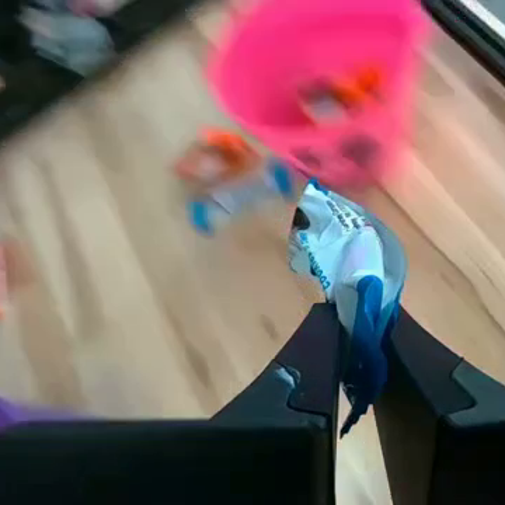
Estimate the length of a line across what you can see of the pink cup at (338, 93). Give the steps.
True span ~ 13.2 cm
Edge pixels: (216, 93), (411, 93)
Span in the image = 411 - 216 = 195 px
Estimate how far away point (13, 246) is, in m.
0.469
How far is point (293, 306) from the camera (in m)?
0.370
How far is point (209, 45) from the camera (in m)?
0.494
